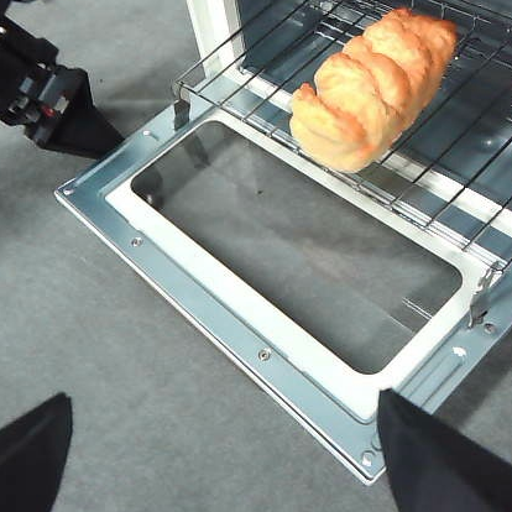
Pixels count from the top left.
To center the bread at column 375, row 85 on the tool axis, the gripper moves 3.1 in right and 2.3 in up.
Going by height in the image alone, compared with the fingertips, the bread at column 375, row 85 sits higher.
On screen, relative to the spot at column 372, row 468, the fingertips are higher.
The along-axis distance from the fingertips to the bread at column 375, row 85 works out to 8.2 in.
